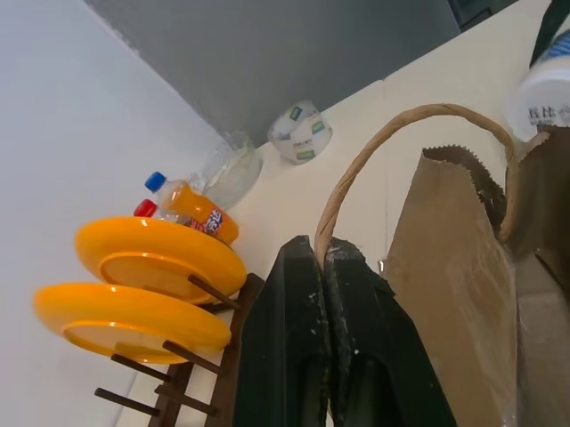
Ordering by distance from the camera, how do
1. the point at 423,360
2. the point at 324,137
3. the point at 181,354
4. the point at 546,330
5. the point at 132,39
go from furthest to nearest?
the point at 132,39 > the point at 324,137 > the point at 181,354 > the point at 546,330 > the point at 423,360

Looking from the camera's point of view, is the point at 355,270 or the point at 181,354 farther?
the point at 181,354

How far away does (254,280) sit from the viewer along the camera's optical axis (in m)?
0.432

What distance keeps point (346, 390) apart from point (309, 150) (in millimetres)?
504

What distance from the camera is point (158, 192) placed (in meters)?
0.490

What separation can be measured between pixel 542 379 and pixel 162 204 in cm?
44.4

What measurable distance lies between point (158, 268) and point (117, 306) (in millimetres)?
79

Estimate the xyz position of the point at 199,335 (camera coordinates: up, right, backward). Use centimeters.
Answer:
(-11.4, -8.1, -32.8)

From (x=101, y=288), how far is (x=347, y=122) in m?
0.422

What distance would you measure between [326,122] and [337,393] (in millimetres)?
535

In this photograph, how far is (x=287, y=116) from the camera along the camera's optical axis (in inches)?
23.08

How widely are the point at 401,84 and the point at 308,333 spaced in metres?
0.539

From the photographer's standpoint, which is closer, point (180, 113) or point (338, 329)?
point (338, 329)

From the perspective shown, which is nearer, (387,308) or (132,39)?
(387,308)

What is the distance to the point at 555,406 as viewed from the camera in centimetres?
17.2

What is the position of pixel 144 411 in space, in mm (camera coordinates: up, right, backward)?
(-217, -155, -383)

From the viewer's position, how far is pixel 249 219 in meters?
0.565

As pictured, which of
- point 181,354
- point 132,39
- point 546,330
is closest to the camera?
point 546,330

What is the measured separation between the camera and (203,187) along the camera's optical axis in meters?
0.662

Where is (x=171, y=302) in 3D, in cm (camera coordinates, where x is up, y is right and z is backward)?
(-7.4, -9.6, -29.5)

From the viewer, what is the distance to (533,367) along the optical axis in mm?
181

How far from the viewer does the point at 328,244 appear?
8.3 centimetres

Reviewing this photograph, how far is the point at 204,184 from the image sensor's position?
2.202 feet
